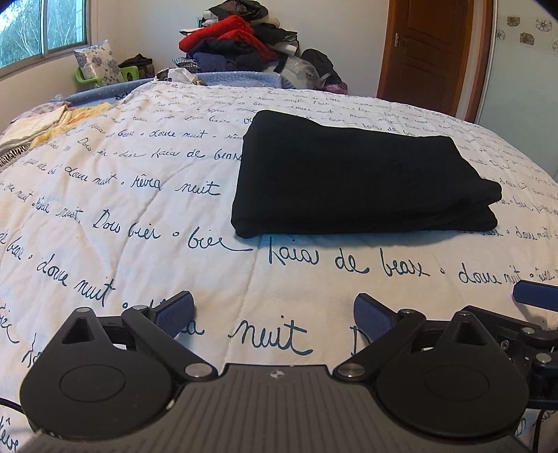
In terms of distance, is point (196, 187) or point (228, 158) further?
point (228, 158)

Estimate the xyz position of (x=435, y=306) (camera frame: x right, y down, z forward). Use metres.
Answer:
(0.118, 0.053, 0.162)

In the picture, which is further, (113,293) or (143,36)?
(143,36)

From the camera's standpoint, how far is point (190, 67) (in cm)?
154.1

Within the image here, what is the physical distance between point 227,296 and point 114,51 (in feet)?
10.44

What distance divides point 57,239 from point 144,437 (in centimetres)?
24.1

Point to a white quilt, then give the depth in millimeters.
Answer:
(146,223), 213 millimeters

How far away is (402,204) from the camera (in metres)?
0.20

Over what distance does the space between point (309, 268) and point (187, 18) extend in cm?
292.8

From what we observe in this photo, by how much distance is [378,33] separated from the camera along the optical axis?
5.849ft

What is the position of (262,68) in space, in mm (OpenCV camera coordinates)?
(-104, -1261, 1695)

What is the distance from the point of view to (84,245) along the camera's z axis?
187 mm

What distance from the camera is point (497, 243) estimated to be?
0.21 metres

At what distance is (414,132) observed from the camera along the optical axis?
0.44m

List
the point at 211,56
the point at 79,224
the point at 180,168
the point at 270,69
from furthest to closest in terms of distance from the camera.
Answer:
1. the point at 270,69
2. the point at 211,56
3. the point at 180,168
4. the point at 79,224

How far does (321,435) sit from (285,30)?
97.00 inches

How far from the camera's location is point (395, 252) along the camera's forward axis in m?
0.20

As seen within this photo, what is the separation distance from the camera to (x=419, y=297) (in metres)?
0.17
